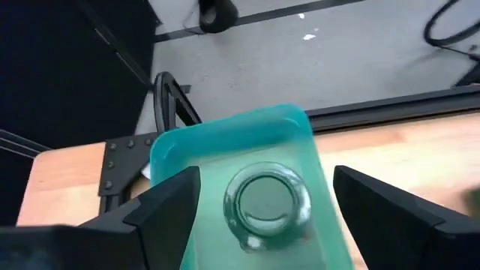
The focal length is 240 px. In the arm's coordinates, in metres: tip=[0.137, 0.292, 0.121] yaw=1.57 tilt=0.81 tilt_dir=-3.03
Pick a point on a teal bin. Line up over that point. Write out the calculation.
Teal bin: pixel (260, 139)
Spot straight below the gripper: (270, 217)
Error right in the image ≈ -0.005 m
Error up in the image ≈ 0.061 m
Image right, in the arm's axes = (cos(yaw), sin(yaw)) = (cos(1.57), sin(1.57)) = (0.001, 1.000)
Image up, in the arm's axes = (-sin(yaw), cos(yaw)) = (-1.000, 0.001)
Move = error right · image right + error up · image up = -0.005 · (0.001, 1.000) + 0.061 · (-1.000, 0.001) = (-0.061, -0.005) m
Goal = tip + move = (0.137, 0.292) + (-0.061, -0.005) = (0.076, 0.287) m
Distance to move = √((-0.061)² + (-0.005)²) = 0.061 m
Lined up already (within 0.02 m)? 0.061 ≥ 0.02, so no
